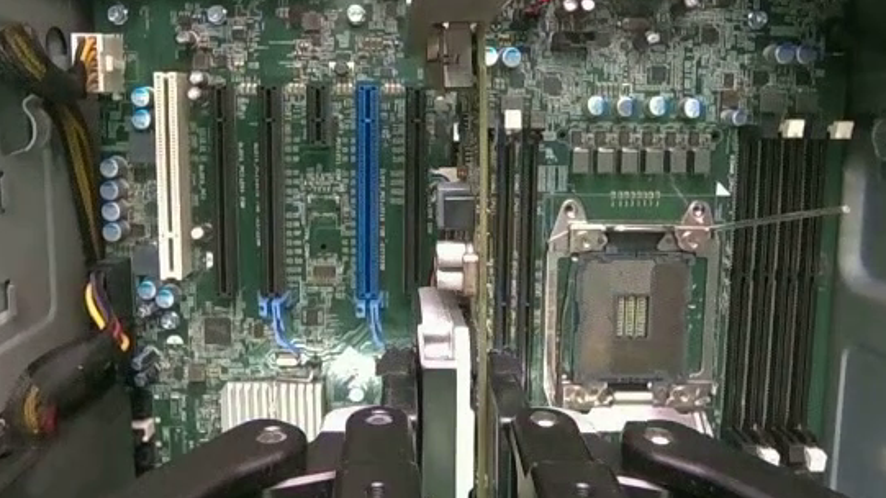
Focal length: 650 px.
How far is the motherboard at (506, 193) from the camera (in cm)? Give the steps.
True span ≈ 27.5 cm
Edges: (104, 217), (741, 179)
Span in pixels = √((741 - 104)² + (217 - 179)²) = 638 px
Depth = focal length × true span / span in pixels = 650 × 27.5 / 638 = 28.0 cm
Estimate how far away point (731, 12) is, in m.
0.274
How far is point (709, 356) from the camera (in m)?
0.286
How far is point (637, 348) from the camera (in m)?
0.285
